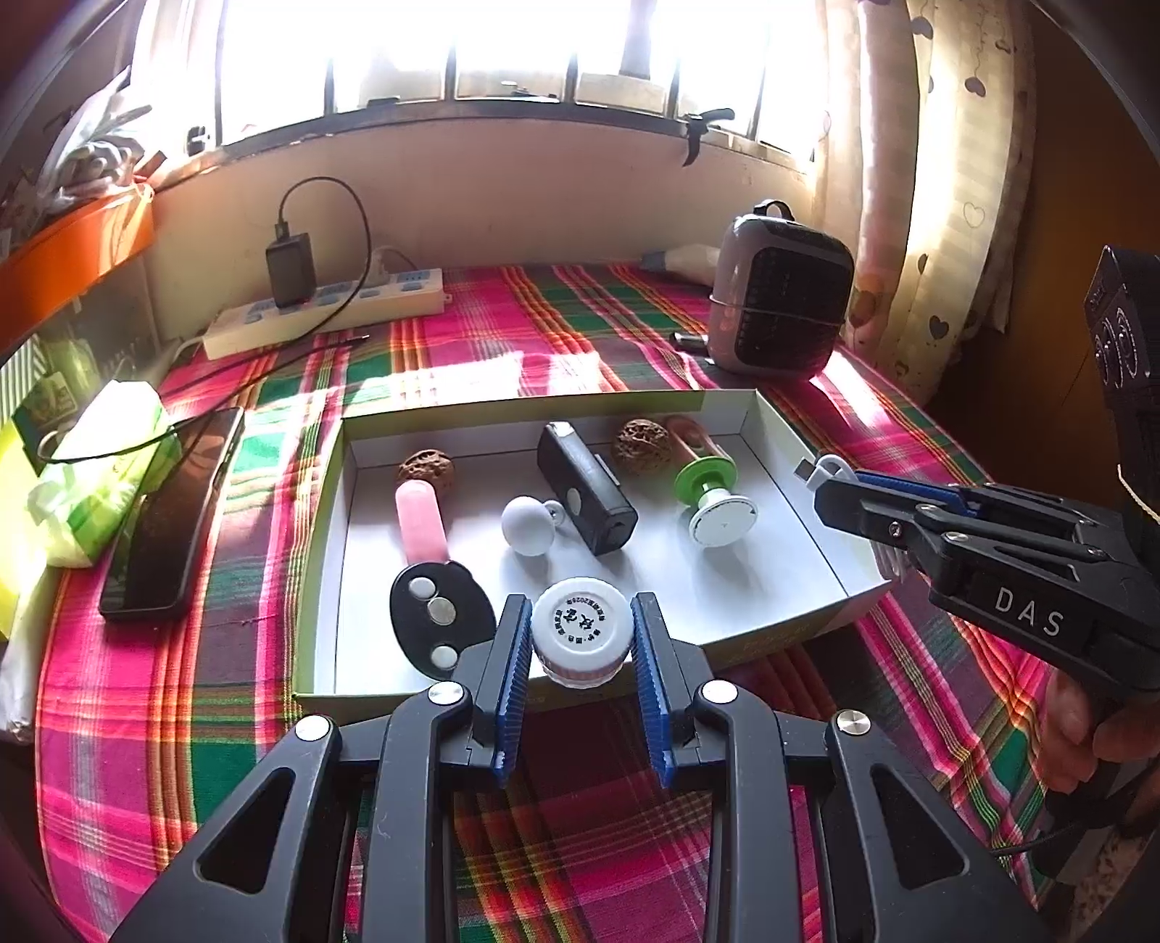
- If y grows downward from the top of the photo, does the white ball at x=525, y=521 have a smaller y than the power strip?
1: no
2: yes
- 1
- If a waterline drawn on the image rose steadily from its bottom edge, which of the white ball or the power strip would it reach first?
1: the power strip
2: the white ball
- 2
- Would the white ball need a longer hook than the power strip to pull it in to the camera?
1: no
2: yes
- 1
